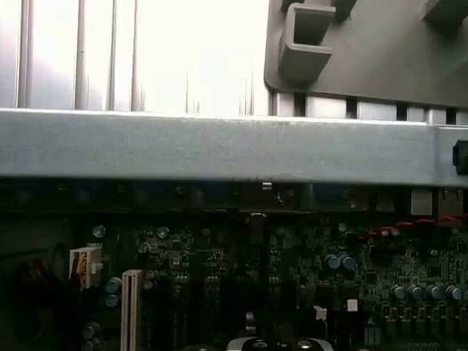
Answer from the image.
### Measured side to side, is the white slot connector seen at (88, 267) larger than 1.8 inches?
No

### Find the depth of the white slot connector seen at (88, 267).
8.2 inches

